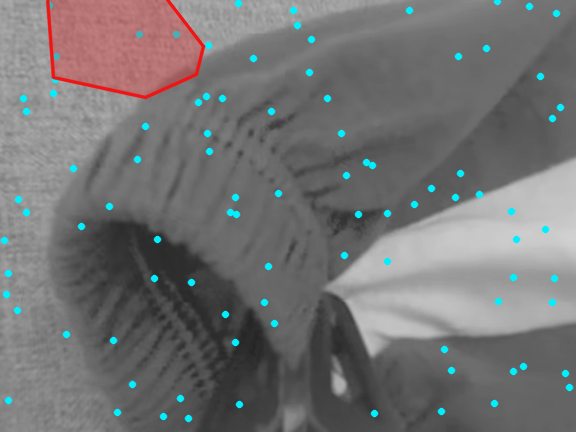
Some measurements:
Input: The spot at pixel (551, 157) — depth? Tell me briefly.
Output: Close to 111 millimeters.
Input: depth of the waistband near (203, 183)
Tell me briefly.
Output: Estimated at 81 millimeters.
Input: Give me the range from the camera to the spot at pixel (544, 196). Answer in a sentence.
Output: I'd estimate 108 millimeters.
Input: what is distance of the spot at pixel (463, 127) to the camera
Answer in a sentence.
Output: It's about 100 millimeters away.
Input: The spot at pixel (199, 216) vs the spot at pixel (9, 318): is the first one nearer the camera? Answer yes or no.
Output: Yes
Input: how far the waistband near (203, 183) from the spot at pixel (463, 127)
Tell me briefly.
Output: About 41 millimeters, straight-line.
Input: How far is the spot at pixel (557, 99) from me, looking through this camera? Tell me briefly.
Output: Approximately 114 millimeters.
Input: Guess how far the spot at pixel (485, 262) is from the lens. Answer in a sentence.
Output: I'd say 102 millimeters.
